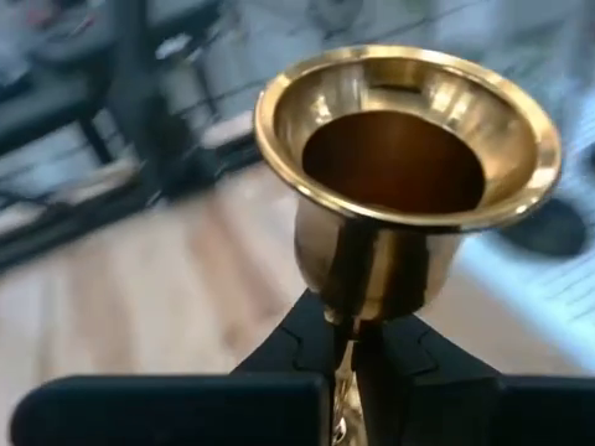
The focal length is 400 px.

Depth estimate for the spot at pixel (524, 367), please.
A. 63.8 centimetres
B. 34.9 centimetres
B

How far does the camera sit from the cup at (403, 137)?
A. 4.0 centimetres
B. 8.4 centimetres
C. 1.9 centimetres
B

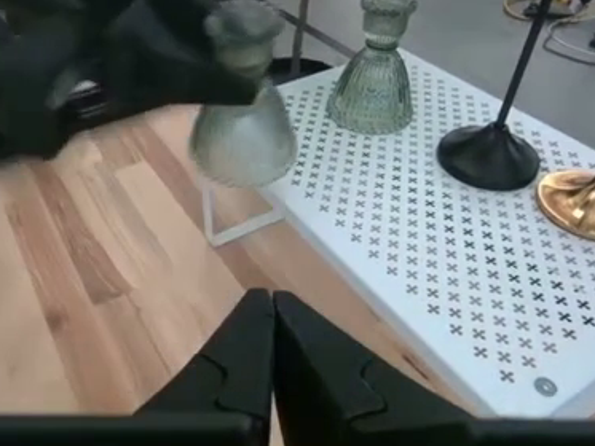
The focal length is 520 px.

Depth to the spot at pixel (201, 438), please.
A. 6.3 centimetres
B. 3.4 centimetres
B

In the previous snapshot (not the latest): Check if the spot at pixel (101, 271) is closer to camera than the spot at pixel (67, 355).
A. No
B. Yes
A

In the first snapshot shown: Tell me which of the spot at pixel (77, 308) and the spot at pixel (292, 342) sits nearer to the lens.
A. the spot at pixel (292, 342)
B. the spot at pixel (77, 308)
A

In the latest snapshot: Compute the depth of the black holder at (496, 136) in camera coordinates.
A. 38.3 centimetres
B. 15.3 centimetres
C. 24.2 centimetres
A

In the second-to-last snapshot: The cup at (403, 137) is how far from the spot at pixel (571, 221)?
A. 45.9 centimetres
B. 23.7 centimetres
B

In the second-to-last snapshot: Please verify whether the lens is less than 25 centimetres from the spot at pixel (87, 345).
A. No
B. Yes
A

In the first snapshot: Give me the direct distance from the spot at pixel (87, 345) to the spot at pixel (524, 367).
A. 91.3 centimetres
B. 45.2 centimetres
B

